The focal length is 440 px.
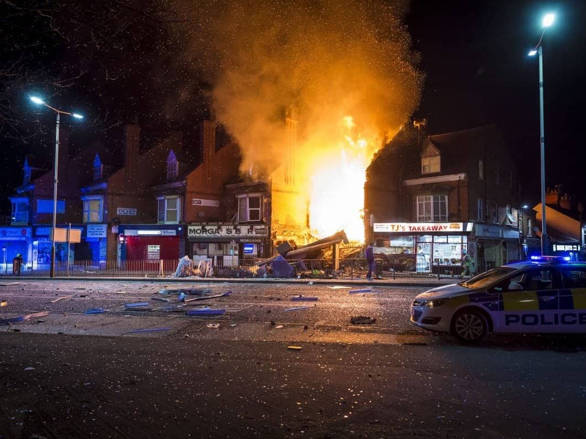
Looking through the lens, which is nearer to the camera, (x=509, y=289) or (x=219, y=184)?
(x=509, y=289)

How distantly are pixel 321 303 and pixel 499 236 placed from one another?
25792mm

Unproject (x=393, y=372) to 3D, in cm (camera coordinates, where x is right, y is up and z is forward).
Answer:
(136, -207, 592)

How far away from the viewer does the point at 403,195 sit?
105ft

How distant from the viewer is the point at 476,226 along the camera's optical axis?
29608mm

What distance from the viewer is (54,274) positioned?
82.5 feet

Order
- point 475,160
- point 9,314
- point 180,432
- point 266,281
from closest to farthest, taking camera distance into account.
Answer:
1. point 180,432
2. point 9,314
3. point 266,281
4. point 475,160

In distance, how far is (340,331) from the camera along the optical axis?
8700mm

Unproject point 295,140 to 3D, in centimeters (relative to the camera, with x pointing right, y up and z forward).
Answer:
(20, 594, 3283)

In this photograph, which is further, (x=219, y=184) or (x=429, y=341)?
(x=219, y=184)

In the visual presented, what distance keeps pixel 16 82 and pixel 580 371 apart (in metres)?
10.2

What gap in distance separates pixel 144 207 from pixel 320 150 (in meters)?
15.5

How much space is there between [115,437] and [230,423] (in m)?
1.05

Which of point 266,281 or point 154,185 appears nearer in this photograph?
point 266,281

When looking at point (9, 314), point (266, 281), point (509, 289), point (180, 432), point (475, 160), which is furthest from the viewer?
point (475, 160)

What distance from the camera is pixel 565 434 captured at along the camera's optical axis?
4.02 metres

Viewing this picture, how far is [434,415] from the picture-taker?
4.43 metres

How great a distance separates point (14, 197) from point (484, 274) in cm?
3891

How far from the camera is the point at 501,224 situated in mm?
34212

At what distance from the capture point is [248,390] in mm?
5209

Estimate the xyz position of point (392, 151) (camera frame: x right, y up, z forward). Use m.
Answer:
(7.49, 5.08, 32.81)

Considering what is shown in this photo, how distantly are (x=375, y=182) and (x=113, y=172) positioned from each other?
68.0ft

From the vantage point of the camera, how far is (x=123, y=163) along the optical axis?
119ft
